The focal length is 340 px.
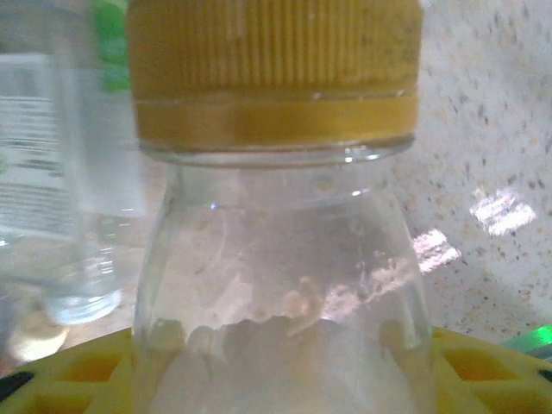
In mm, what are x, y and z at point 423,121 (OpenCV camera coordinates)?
(67, -41, 154)

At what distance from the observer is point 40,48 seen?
137 millimetres

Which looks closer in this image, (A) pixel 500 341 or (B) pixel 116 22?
(B) pixel 116 22

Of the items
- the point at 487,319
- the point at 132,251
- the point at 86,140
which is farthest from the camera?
the point at 132,251

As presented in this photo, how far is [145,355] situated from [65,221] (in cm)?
11.8

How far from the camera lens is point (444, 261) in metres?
0.17

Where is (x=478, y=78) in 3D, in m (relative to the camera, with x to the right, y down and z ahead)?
(0.087, -0.057, 0.144)

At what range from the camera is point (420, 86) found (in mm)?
151

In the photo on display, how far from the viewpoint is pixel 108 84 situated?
0.13 metres

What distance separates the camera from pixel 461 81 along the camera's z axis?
0.15 m

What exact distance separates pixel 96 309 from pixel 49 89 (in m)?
0.12

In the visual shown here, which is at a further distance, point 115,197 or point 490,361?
point 115,197

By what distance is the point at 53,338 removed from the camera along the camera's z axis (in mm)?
250

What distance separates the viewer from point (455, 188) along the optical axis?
15.9 cm

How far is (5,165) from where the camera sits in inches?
6.28

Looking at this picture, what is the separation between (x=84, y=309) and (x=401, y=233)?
17.7cm

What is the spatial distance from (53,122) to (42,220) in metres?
0.05
